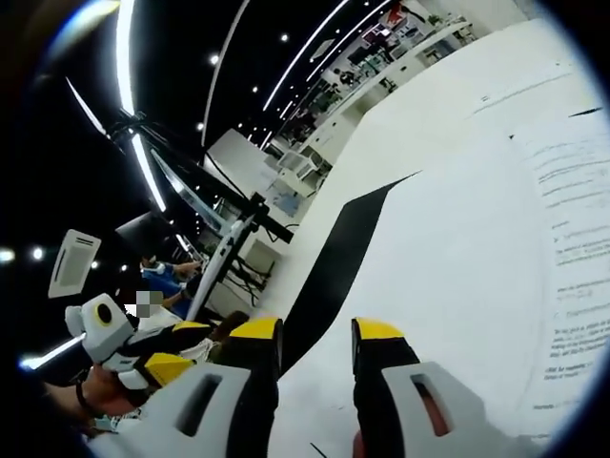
The real-world distance between the spot at pixel column 257, row 136 and the spot at pixel column 251, row 205 is approximately 502.8 centimeters.
In this image, the spot at pixel column 251, row 205 is behind the spot at pixel column 396, row 220 by roughly 29.8 centimeters.
The distance from the spot at pixel column 396, row 220 to the spot at pixel column 260, row 241 is 179.1 centimeters.
From the camera's viewpoint, the farther of the spot at pixel column 257, row 136 and the spot at pixel column 205, row 102 is the spot at pixel column 257, row 136.
The estimated depth of the spot at pixel column 419, row 82 from the camera is 46.8 centimeters.
Of the spot at pixel column 243, row 233 and the spot at pixel column 260, row 241, the shallower in depth is the spot at pixel column 243, row 233.
Taking depth into account, the spot at pixel column 205, row 102 and the spot at pixel column 243, row 233 are 380.3 centimeters apart.
